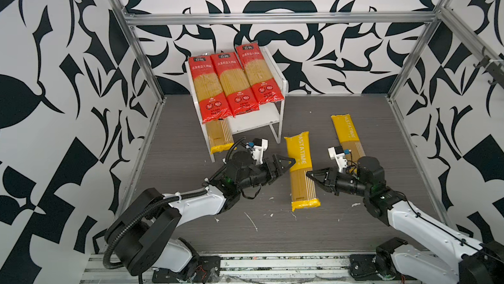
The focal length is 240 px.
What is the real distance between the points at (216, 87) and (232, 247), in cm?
52.0
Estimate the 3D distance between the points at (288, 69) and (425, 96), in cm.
60.3
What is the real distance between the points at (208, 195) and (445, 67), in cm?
96.8
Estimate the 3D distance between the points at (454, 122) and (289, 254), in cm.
74.6
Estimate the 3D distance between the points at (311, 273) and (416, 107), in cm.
83.9
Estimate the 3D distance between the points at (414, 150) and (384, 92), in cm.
34.6
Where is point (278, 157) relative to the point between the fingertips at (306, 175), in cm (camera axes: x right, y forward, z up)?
-9.2, -4.4, 6.3
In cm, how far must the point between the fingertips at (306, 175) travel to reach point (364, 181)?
18.5
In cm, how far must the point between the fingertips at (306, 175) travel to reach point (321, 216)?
18.8
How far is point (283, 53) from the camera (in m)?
1.112
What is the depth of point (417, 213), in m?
0.562
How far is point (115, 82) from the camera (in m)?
0.929
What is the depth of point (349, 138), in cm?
105.9
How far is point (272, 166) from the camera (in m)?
0.732
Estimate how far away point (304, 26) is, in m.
1.017
